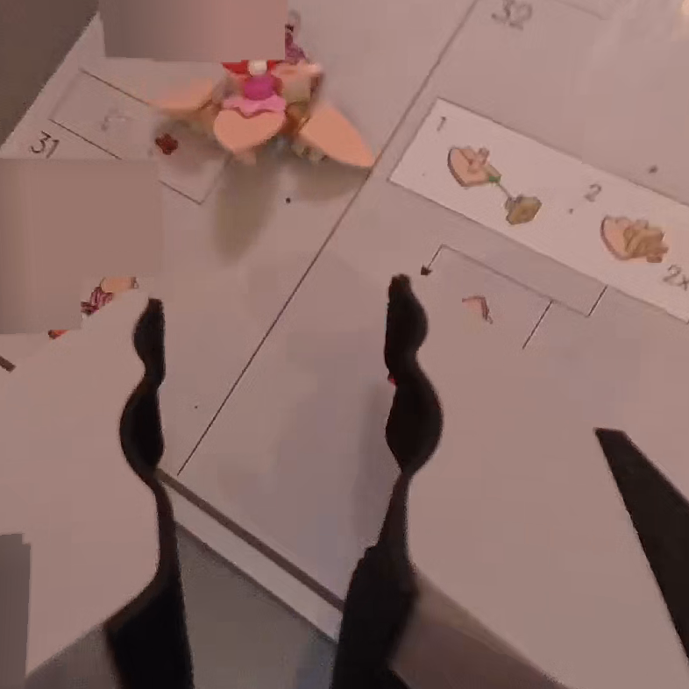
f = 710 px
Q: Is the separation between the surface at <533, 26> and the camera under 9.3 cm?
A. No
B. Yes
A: A
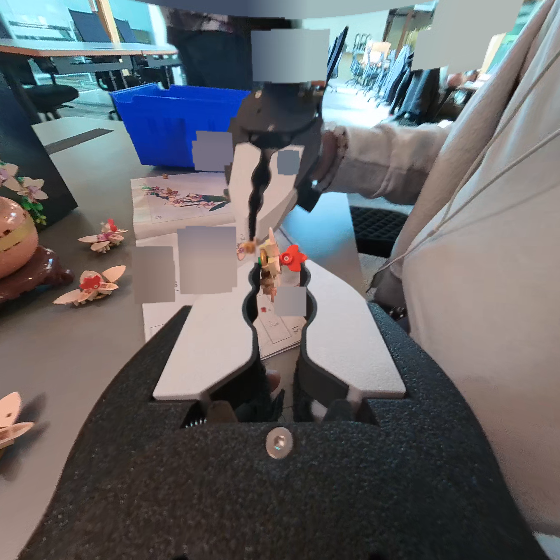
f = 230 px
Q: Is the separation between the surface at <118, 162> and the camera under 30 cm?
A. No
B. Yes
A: A
